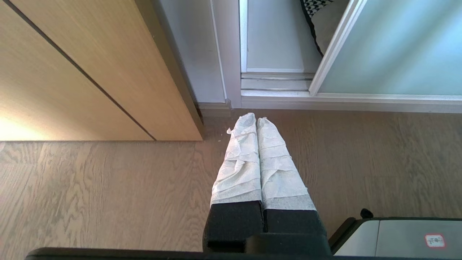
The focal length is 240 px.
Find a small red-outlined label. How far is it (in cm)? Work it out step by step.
Pixel: (434, 239)
Opposite edges: (425, 241), (444, 241)
Size in the image = 444 − 425 = 19 px
Real size ≈ 3.3 cm
Depth = focal length × real size / size in the image = 240 × 3.3 / 19 = 41.7 cm
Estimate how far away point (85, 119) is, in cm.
61.9
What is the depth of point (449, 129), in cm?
77.6
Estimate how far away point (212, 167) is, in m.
0.759
